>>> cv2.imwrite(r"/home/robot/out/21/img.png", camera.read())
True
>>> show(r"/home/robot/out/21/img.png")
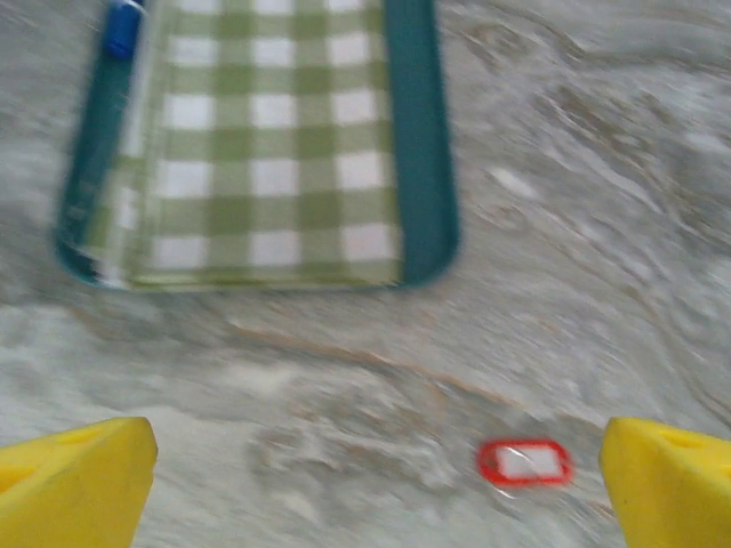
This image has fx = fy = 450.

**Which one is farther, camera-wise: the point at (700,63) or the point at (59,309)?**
The point at (700,63).

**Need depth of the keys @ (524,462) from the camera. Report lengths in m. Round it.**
0.23 m.

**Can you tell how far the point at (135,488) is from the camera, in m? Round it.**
0.09 m.

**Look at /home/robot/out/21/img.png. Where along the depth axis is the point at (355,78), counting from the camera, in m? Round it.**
0.29 m.

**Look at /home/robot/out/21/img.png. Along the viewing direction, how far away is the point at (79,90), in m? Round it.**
0.28 m.

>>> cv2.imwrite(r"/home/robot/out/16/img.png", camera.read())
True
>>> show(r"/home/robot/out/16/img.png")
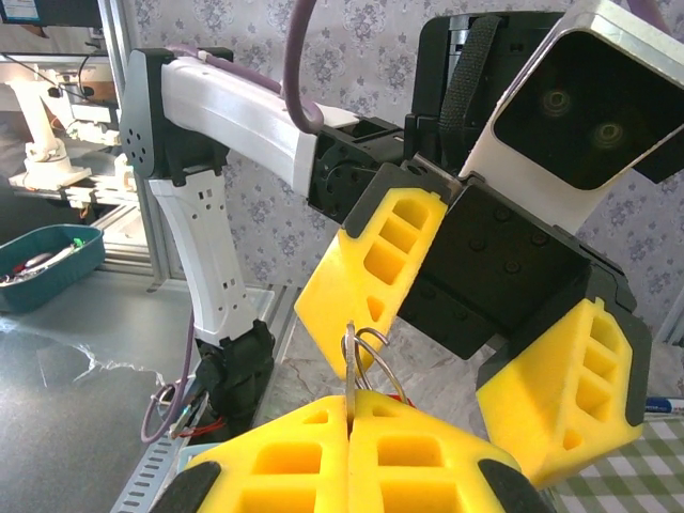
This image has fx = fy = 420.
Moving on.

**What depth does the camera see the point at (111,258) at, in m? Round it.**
0.92 m.

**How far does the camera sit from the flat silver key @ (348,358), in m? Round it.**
0.09 m.

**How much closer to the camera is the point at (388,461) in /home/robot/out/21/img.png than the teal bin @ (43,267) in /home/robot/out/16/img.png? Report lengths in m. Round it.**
0.54 m.

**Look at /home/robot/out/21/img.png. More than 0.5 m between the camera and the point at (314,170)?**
No.

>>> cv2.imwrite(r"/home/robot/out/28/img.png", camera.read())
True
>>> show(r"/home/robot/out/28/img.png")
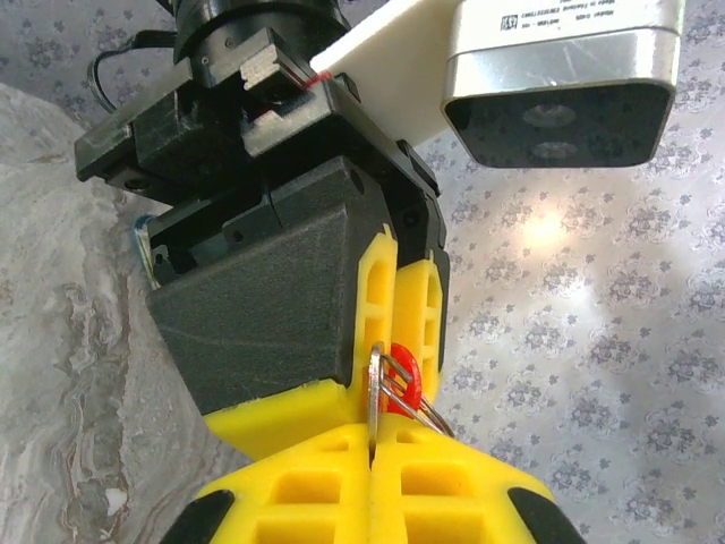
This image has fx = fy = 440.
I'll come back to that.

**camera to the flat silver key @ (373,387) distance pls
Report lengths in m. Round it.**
0.09 m.

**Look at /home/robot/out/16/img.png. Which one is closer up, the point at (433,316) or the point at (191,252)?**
The point at (433,316).

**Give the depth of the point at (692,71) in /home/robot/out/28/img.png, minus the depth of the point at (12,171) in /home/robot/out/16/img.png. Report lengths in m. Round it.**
-0.65 m.

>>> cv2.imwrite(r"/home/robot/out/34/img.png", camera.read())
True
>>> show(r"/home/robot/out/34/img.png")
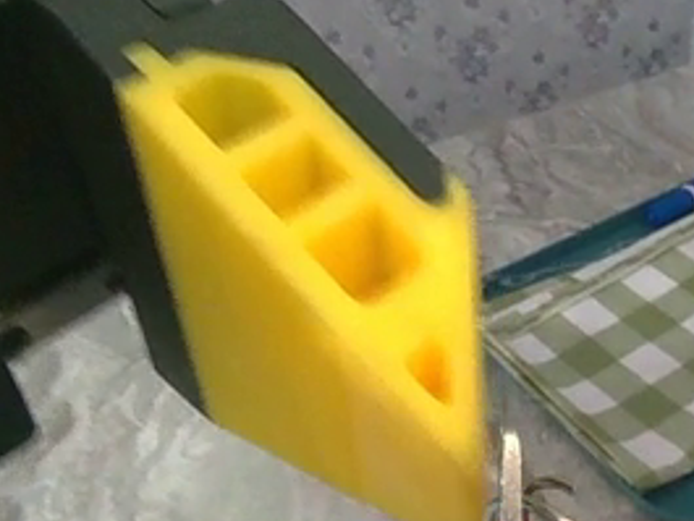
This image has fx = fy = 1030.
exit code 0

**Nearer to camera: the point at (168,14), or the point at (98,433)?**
The point at (168,14).

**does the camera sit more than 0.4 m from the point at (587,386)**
Yes.

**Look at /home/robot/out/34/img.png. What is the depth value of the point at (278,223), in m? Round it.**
0.11 m.

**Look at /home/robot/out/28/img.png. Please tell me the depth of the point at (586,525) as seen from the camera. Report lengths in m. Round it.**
0.56 m.

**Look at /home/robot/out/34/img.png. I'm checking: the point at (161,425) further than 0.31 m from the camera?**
Yes.

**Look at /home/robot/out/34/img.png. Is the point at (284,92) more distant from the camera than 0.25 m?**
No.

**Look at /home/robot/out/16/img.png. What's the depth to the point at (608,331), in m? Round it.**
0.13 m.

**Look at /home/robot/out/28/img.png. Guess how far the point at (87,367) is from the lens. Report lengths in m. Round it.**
0.43 m.

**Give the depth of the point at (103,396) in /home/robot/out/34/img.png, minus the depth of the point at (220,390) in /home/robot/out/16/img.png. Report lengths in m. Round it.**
0.09 m.

